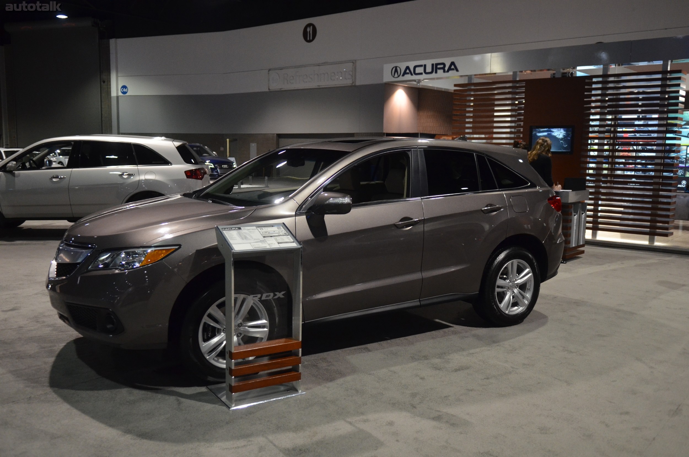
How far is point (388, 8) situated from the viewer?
1686cm

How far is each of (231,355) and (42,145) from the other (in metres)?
7.11

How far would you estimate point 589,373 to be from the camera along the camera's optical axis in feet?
14.3

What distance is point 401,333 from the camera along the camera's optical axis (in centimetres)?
521

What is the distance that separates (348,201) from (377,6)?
15270 millimetres

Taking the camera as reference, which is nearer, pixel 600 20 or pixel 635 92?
pixel 635 92

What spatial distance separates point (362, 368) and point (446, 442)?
45.9 inches

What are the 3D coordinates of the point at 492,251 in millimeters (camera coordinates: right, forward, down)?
(1288, 5191, 200)

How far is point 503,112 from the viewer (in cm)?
1251

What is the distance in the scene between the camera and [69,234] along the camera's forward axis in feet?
13.8

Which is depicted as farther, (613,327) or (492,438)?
(613,327)

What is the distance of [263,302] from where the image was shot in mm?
3994

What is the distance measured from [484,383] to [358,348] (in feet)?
3.55

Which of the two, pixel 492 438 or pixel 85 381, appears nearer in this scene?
pixel 492 438

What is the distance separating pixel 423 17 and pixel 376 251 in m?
13.1

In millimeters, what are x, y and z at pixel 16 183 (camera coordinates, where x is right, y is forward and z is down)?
(-5018, 9156, -694)

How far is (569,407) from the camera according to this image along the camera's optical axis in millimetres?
3758

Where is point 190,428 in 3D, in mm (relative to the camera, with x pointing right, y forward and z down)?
(-874, 3389, 1130)

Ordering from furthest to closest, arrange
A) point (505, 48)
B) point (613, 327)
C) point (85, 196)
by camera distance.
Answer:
1. point (505, 48)
2. point (85, 196)
3. point (613, 327)

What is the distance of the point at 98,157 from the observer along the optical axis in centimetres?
913

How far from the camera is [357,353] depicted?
15.3 feet

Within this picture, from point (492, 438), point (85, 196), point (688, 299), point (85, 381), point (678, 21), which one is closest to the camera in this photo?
point (492, 438)

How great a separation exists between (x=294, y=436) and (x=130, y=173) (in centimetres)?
674
